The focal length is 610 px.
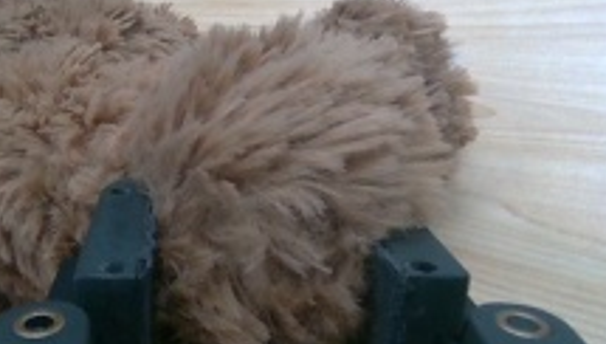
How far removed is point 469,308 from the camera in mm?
80

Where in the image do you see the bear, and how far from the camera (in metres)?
[257, 170], 0.088 metres

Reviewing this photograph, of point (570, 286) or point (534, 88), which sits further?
point (534, 88)

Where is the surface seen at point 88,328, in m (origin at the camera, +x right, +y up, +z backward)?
(-0.024, -0.018, -0.066)

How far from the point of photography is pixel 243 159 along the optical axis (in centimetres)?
8.9

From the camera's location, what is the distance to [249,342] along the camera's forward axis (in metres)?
0.084

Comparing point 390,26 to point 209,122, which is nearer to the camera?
point 209,122

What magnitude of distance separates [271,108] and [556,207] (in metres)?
0.161

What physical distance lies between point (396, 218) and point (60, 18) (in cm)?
13.4

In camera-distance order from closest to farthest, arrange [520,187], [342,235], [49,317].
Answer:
[49,317]
[342,235]
[520,187]

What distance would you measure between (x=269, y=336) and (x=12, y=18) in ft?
0.473

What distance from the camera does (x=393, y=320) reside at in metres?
0.081

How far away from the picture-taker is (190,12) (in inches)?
16.16

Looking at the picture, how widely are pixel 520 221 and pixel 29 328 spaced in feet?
0.618

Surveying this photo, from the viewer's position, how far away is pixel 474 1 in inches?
13.51

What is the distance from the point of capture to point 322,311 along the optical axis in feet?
0.283

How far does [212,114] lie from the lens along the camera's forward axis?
9.4cm

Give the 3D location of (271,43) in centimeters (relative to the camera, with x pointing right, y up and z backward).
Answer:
(-0.6, 2.2, -10.8)
